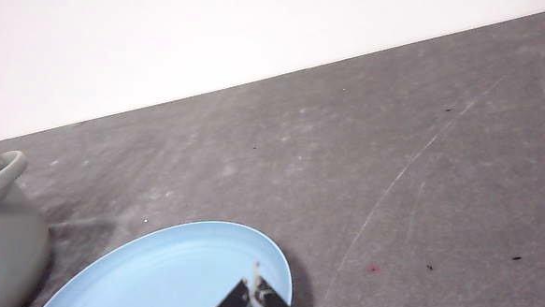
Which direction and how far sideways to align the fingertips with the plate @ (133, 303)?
Left by 95 mm
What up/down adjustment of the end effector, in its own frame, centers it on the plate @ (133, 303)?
Down by 120 mm
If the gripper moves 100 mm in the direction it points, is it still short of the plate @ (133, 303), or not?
Yes
